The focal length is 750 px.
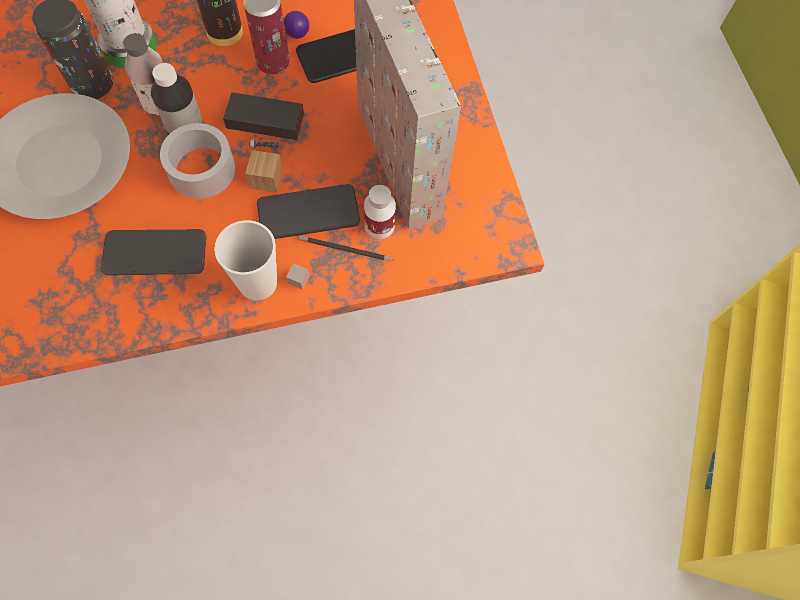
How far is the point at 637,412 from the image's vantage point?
1789mm

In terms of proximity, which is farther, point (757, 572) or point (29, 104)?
point (757, 572)

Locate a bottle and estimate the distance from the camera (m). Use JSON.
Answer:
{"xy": [174, 98], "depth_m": 1.055}

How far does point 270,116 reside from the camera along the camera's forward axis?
3.724 feet

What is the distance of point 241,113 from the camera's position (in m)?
1.14

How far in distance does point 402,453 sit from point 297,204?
2.691 feet

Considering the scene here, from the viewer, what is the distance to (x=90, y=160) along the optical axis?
1123mm

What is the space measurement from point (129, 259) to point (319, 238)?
0.877ft

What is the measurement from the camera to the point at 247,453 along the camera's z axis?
172.6 cm

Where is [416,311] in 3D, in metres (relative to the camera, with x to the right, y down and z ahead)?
(0.041, 0.029, 1.872)

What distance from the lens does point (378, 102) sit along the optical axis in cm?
102.4

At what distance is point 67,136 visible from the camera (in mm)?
1138

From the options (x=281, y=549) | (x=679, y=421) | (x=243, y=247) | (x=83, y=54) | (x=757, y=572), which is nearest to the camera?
(x=243, y=247)

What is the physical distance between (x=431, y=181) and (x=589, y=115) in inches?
50.25

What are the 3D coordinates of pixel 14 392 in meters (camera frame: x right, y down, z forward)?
(-0.903, 0.217, 1.764)

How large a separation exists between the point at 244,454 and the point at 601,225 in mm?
1073

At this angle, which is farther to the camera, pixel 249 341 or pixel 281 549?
pixel 249 341

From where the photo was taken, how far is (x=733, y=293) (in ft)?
6.29
